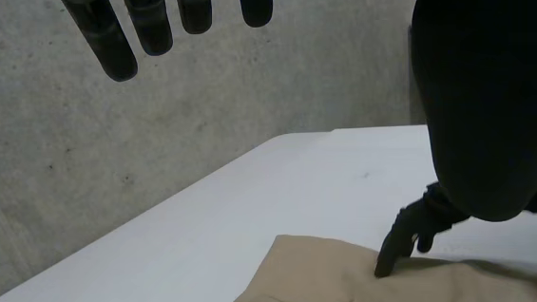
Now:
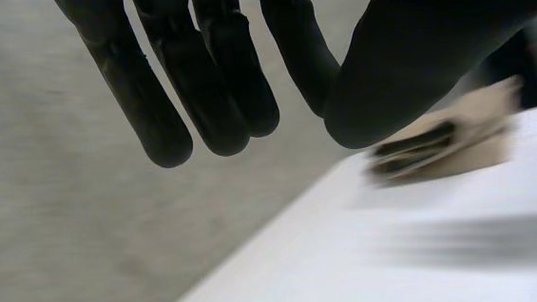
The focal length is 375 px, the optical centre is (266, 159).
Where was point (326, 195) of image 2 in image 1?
[244, 171]
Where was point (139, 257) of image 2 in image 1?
[26, 205]
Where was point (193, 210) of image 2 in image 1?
[99, 163]
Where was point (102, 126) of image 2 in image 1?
[2, 52]
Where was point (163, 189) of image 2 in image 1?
[67, 135]
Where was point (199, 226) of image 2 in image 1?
[103, 181]
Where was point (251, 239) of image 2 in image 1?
[159, 203]
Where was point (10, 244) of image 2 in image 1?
out of view
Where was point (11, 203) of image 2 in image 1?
out of view
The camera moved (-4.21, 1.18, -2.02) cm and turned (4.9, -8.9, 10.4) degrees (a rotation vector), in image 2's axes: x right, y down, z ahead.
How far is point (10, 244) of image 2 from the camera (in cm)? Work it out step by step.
In image 1: out of view, so can't triangulate
Depth: about 54.8 cm
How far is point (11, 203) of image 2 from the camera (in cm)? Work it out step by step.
In image 1: out of view, so can't triangulate
Depth: about 55.7 cm
